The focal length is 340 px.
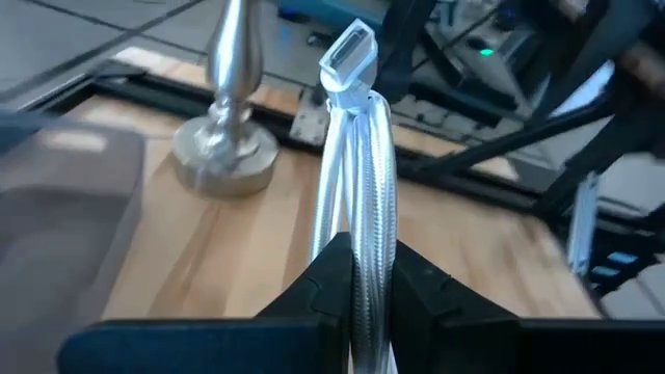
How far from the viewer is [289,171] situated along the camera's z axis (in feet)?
1.514

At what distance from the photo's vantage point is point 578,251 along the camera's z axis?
1.574 feet

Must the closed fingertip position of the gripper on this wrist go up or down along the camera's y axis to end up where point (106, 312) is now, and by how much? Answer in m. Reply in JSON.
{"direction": "down", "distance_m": 0.078}

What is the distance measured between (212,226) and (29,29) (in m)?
2.919

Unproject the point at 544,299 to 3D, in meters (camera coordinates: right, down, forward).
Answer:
(0.256, 0.133, 0.407)

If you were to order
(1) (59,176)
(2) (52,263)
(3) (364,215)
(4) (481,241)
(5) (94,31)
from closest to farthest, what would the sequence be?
(3) (364,215)
(2) (52,263)
(1) (59,176)
(4) (481,241)
(5) (94,31)

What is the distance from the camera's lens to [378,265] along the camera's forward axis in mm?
84

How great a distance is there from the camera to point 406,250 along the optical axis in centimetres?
9.1

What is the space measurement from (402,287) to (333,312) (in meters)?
0.023

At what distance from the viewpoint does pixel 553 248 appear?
0.492 metres

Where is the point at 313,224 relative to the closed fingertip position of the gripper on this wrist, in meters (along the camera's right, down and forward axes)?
(-0.036, 0.021, 0.289)

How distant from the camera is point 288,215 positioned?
40.1 centimetres

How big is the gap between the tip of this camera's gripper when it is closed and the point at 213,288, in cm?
24.3

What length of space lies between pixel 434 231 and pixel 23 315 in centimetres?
41.8

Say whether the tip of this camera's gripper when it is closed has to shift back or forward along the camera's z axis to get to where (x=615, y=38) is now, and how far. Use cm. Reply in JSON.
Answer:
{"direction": "forward", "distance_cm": 8.7}

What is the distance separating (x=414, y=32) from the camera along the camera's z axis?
1.320 ft

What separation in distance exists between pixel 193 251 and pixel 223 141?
0.141 meters

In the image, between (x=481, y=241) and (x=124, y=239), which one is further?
(x=481, y=241)

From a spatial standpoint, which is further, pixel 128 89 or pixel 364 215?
pixel 128 89

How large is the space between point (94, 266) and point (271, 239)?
0.162 meters

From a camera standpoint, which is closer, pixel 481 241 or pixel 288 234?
pixel 288 234

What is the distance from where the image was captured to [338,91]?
9.9cm

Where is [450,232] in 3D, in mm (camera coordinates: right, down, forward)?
(156, 56, 457)

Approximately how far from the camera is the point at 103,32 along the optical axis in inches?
97.32

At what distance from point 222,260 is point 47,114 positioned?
0.303 m

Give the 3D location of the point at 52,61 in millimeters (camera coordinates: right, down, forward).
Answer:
(-1698, -777, 1998)

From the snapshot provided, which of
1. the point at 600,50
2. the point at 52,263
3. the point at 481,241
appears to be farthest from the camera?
the point at 481,241
